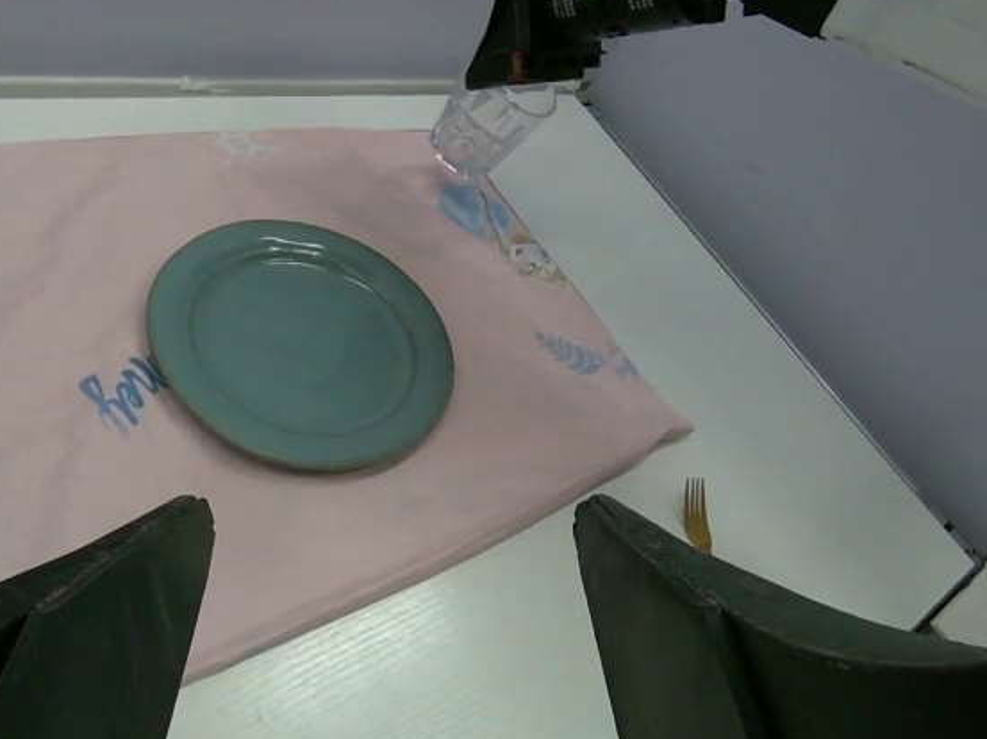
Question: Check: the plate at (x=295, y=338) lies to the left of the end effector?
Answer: yep

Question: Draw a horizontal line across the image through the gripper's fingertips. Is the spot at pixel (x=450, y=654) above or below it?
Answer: below

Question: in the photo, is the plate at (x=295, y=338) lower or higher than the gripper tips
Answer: higher

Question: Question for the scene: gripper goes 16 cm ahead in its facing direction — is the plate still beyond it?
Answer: yep

